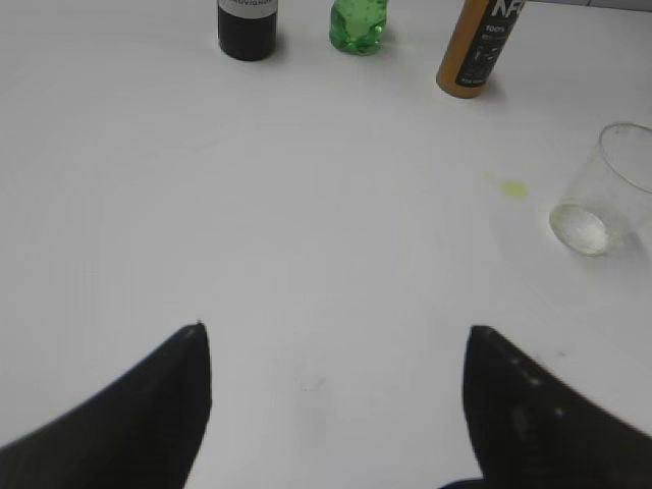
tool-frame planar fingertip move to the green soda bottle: 2.5 cm right, then 9.2 cm up
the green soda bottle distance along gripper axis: 43.5 cm
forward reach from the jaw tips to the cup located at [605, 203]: 24.4 cm
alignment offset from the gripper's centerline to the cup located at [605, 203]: 19.4 cm right, then 3.6 cm down
